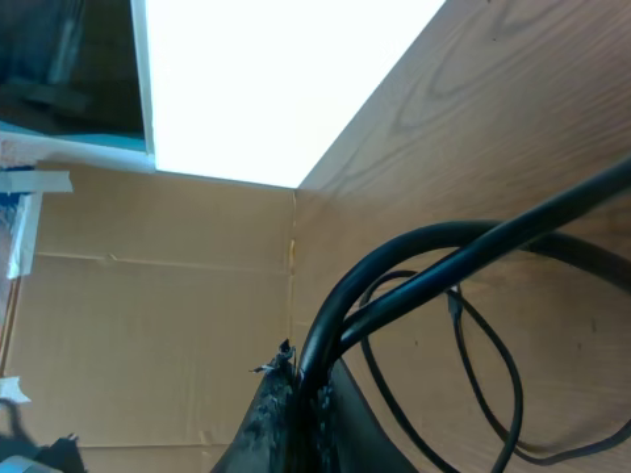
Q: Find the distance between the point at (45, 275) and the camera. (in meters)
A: Roughly 0.867 meters from the viewpoint.
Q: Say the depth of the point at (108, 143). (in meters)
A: Roughly 0.973 meters from the viewpoint.
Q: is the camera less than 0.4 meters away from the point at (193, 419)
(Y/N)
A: N
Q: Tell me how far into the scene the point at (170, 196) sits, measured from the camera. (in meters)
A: That's 0.990 meters.
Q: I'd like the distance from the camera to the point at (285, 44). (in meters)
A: Around 0.600 meters.
